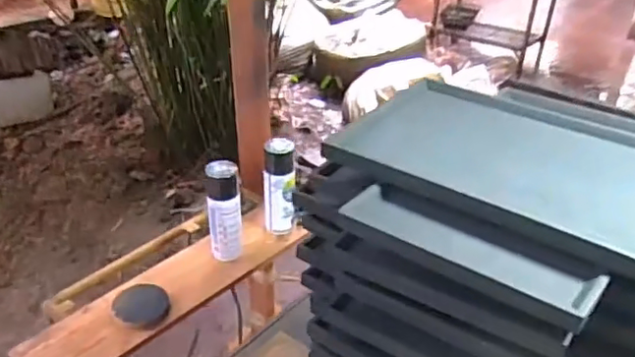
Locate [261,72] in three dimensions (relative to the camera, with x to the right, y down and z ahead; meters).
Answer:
(-0.121, -0.224, 1.290)

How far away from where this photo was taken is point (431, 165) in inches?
25.68

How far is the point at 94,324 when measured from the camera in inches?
42.37

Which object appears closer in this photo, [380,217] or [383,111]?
[380,217]

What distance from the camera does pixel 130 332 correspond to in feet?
3.499

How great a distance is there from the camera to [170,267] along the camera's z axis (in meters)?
1.237

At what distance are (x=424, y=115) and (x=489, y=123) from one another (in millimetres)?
78

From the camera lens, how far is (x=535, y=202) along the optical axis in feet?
1.934

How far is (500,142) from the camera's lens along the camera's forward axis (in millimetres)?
694

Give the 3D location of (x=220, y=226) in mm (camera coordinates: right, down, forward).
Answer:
(-201, 101, 1208)

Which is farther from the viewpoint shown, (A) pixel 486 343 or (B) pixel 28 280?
(B) pixel 28 280

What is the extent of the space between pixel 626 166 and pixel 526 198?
0.139 meters

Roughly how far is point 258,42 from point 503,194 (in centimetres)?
75.6

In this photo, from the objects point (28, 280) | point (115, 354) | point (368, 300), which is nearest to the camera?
point (368, 300)

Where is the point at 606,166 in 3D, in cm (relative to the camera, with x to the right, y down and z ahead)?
(30.6, -1.0, 64.4)

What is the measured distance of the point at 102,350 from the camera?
3.356 ft

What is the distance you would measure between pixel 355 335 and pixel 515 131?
12.05 inches

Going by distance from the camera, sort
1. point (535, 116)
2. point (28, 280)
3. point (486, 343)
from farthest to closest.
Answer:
point (28, 280)
point (535, 116)
point (486, 343)

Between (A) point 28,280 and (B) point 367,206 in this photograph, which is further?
(A) point 28,280

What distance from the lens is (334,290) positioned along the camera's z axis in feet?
2.149

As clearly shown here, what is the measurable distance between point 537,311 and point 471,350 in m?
0.101

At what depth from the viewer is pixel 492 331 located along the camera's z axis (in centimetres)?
55.6

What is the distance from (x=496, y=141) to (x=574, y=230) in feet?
0.582
